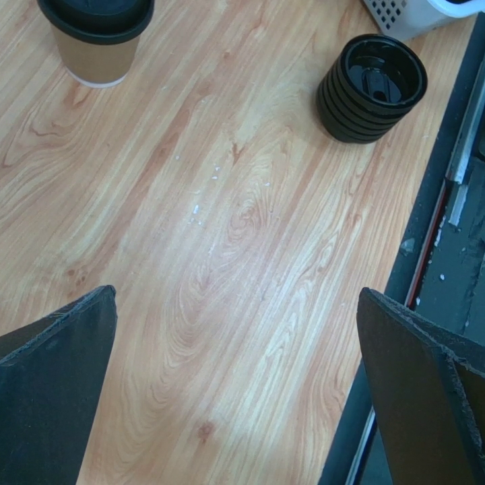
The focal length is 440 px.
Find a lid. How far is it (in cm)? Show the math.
Location: (99, 21)
Edge pixels: (50, 22), (149, 22)
Size in pixels = 149 - 50 = 99 px
Real size ~ 7.3 cm
Depth = focal length * real size / size in pixels = 440 * 7.3 / 99 = 32.4 cm
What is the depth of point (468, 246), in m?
0.496
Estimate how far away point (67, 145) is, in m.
0.396
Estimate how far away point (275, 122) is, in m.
0.465
